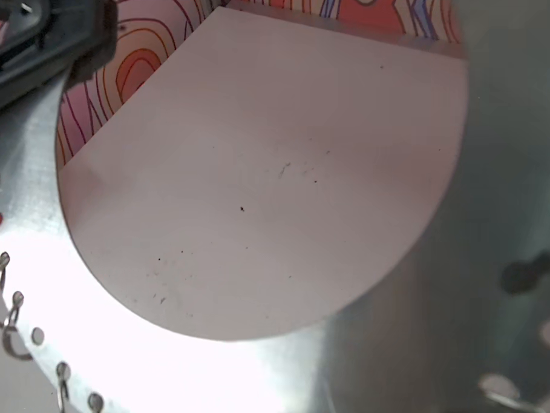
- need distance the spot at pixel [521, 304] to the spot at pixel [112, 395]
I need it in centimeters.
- 7.9 centimeters.
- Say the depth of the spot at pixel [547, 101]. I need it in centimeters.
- 8.5 centimeters.
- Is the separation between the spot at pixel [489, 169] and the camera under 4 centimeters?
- No.
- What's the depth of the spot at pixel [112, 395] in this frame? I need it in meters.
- 0.086 meters.
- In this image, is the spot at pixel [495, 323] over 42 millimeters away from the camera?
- Yes.
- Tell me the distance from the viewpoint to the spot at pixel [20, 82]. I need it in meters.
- 0.097 meters.
